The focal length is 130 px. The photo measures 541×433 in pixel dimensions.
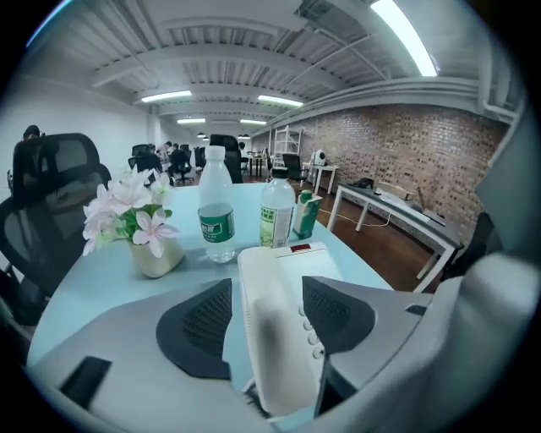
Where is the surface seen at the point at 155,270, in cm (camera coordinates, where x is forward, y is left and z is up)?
(18.3, 21.7, -10.5)

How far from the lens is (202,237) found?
32.8 centimetres

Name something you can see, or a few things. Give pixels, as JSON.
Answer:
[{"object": "white plastic telephone handset", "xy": [277, 368]}]

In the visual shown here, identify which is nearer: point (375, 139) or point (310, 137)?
point (375, 139)

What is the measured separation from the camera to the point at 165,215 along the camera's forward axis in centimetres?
17.9

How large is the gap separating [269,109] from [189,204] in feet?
17.715

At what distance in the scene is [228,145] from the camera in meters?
1.184

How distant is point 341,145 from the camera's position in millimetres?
2815

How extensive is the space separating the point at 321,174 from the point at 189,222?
3.883 m

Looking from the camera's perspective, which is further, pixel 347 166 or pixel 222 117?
pixel 222 117

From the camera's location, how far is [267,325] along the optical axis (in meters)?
0.119

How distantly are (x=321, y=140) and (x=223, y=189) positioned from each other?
13.774 feet

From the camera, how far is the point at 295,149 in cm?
451.4

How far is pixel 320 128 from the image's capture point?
3301mm

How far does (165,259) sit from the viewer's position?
0.633 ft

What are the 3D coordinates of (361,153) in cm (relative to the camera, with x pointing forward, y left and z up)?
(239.6, -209.0, 141.8)

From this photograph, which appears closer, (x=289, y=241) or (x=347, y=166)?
(x=289, y=241)

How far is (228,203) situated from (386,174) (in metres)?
3.114
